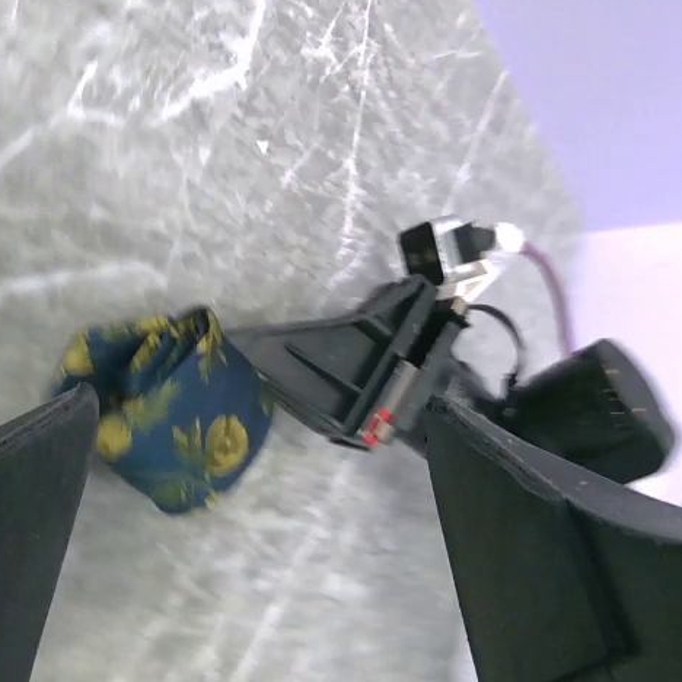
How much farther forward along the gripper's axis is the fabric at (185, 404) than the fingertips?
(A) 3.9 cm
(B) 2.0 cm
A
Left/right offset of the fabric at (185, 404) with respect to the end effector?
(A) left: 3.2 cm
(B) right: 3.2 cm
A
